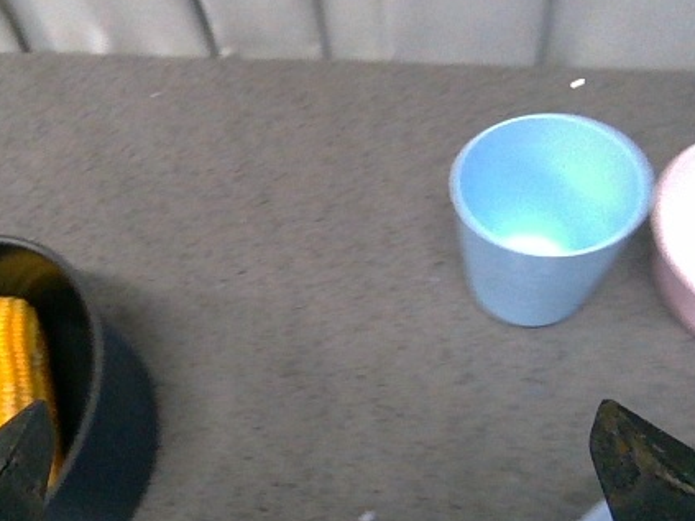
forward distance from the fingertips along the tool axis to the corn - 7.7 inches
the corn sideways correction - left by 5.4 inches
